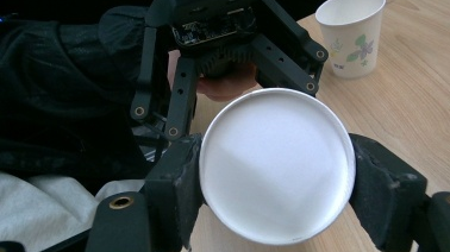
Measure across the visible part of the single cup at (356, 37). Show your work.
True size ≈ 6.0 cm
Endpoints: (323, 37), (379, 37)
Size in the image = 379 - 323 = 56 px
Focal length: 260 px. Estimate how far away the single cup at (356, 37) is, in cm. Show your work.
Distance from the camera = focal length · true size / size in the image = 260 · 6.0 / 56 = 27.9 cm
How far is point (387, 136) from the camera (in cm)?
25.4
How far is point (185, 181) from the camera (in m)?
0.07
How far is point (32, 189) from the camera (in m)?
0.28
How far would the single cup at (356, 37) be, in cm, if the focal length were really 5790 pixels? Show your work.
Distance from the camera = focal length · true size / size in the image = 5790 · 6.0 / 56 = 620.4 cm
